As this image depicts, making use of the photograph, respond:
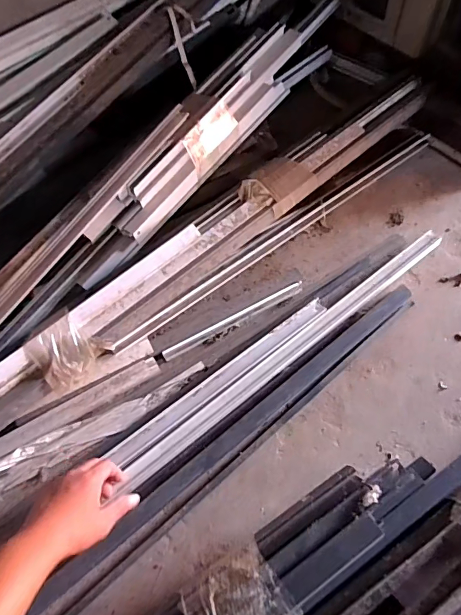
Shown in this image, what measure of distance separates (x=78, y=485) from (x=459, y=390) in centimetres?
57.1

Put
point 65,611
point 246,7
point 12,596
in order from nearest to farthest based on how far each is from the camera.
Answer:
point 12,596 → point 65,611 → point 246,7

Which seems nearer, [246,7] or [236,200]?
[236,200]

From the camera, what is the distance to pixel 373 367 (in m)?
0.685

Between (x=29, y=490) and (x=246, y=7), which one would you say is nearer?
(x=29, y=490)

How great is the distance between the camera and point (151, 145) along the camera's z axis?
68.0cm

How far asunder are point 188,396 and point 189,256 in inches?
8.77

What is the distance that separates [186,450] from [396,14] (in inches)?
36.78

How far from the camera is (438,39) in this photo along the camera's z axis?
893 mm

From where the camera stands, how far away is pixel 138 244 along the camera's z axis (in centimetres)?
71.1

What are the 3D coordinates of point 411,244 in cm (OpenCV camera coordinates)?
(33.3, -11.4, 78.2)

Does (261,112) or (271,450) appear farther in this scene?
(261,112)

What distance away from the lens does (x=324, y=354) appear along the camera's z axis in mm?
674

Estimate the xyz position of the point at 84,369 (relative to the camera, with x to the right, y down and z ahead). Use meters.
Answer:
(-0.220, 0.093, 0.631)

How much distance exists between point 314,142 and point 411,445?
55.5 cm

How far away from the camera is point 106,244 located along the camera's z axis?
0.716 m

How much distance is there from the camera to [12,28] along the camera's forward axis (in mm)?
754

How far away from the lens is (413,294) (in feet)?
2.389

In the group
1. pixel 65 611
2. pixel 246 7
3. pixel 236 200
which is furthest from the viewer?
pixel 246 7

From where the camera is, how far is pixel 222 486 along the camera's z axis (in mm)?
602

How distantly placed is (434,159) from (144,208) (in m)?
0.614

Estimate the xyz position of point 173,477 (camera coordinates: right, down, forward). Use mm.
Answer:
(-82, 246, 604)

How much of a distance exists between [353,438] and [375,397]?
7.6cm
